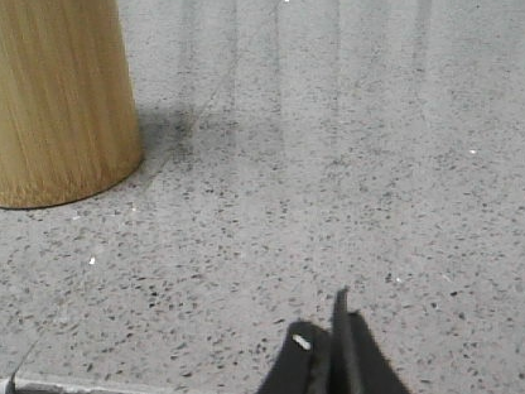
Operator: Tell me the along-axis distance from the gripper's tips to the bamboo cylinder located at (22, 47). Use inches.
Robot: 5.5 inches
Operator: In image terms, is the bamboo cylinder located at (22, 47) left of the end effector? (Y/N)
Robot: Y
